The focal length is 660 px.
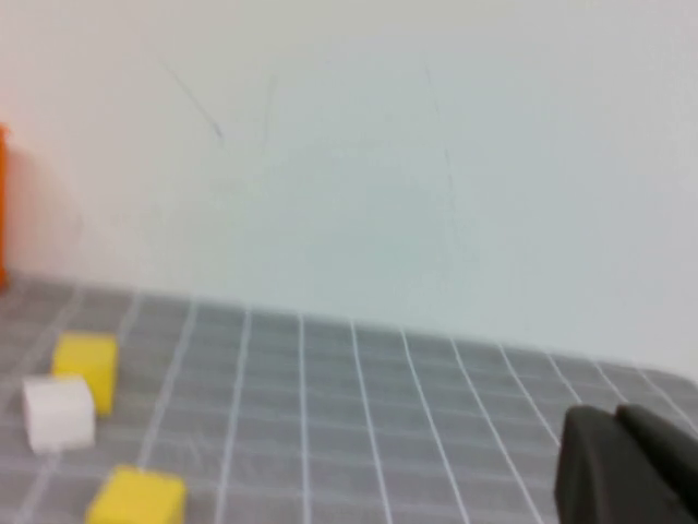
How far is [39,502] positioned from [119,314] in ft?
0.744

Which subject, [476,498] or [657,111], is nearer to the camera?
[476,498]

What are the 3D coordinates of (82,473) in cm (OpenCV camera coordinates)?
(-14.8, 11.0, 37.4)

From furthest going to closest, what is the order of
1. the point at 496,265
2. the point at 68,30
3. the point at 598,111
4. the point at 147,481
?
1. the point at 496,265
2. the point at 598,111
3. the point at 68,30
4. the point at 147,481

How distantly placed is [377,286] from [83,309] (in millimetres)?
257

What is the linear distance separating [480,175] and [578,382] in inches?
8.19

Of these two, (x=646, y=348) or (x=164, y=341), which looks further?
(x=646, y=348)

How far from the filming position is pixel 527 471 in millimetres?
459

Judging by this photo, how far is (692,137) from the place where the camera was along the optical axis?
586 mm

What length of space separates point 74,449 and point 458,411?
27.7 centimetres

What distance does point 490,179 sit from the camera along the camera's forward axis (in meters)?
0.588

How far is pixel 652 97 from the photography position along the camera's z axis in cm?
57.0

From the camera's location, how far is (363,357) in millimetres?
568

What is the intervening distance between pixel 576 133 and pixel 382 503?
36.3 centimetres

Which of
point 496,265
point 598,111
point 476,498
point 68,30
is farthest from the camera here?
point 496,265

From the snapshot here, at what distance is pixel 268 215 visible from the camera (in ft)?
1.926

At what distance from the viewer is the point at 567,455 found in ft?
0.374

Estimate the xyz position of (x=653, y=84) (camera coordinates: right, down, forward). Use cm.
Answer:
(26.0, -16.3, 56.6)

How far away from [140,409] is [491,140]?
1.179ft

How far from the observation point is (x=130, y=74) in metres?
0.540

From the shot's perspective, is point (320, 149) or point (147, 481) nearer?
point (147, 481)

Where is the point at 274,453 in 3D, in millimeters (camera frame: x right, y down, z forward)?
(-46, 113, 424)

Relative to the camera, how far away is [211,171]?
57.0 centimetres
